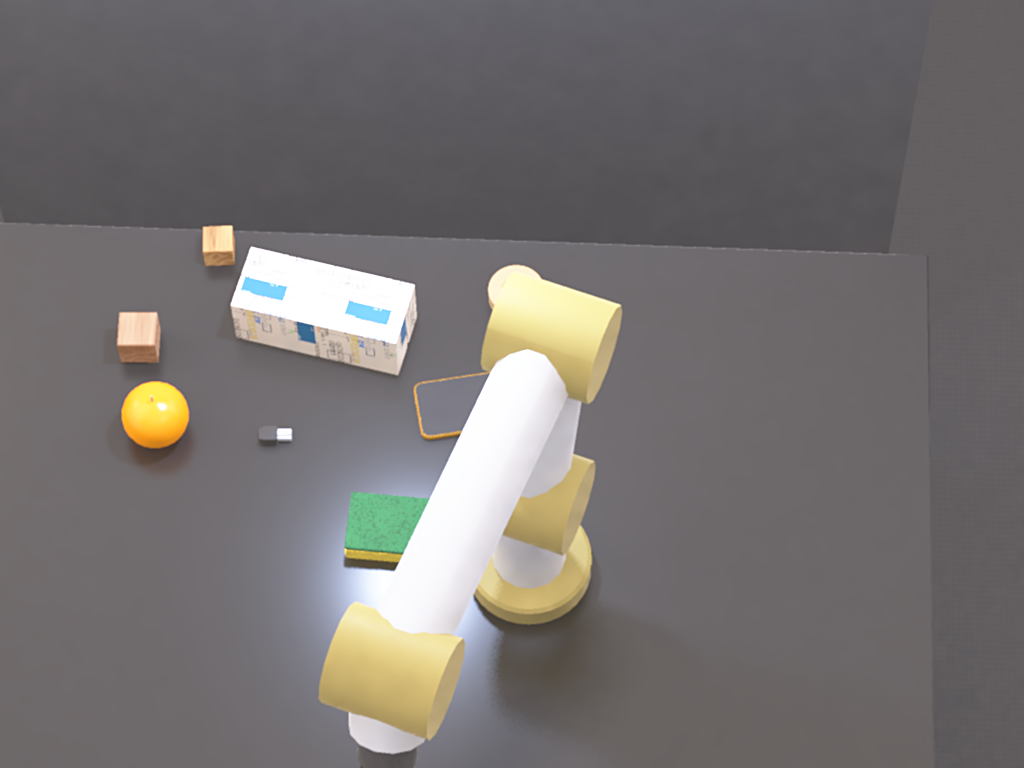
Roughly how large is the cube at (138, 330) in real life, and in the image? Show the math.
Physical span ≈ 5.4 cm
Edge pixels: (138, 313), (138, 361)
Span in pixels = 361 - 313 = 48 px
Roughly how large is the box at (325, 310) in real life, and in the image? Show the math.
Physical span ≈ 19.8 cm
Edge pixels: (236, 290), (411, 331)
Span in pixels = √((411 - 236)² + (331 - 290)²) = 180 px
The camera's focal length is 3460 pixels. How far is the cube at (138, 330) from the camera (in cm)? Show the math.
Depth = focal length · physical span / span in pixels = 3460 · 5.4 / 48 = 389.2 cm
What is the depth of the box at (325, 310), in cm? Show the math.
Depth = focal length · physical span / span in pixels = 3460 · 19.8 / 180 = 380.6 cm
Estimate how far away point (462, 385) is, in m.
3.841
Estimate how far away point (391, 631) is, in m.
3.283
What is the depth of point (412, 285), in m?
3.823
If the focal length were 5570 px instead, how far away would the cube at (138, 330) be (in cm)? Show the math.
Depth = focal length · physical span / span in pixels = 5570 · 5.4 / 48 = 626.6 cm
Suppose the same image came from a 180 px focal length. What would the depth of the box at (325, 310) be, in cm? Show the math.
Depth = focal length · physical span / span in pixels = 180 · 19.8 / 180 = 19.8 cm
